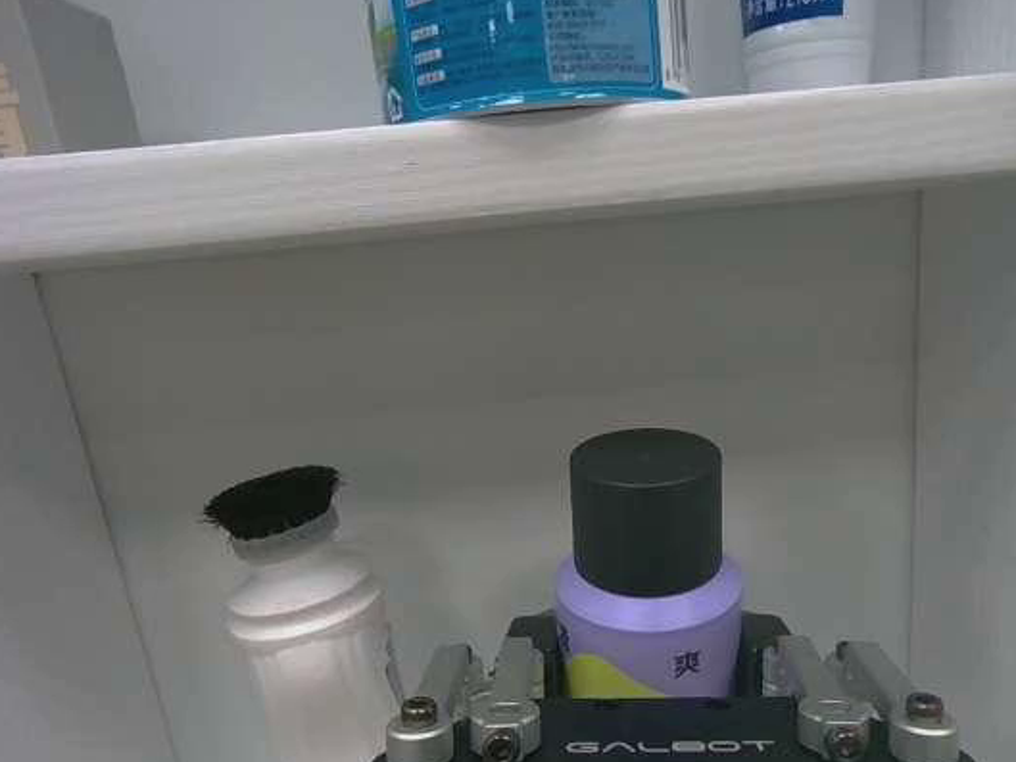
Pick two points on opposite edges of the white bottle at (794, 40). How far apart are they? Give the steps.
Physical size ≈ 3.1 cm
Edges: (746, 40), (870, 40)
Size in the image = 870 - 746 = 124 px
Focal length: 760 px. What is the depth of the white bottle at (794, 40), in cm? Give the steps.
Depth = focal length · physical size / size in the image = 760 · 3.1 / 124 = 19.0 cm
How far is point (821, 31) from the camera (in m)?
0.184
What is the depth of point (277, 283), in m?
0.228
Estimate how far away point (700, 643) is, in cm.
16.1
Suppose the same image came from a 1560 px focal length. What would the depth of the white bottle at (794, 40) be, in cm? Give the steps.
Depth = focal length · physical size / size in the image = 1560 · 3.1 / 124 = 39.0 cm
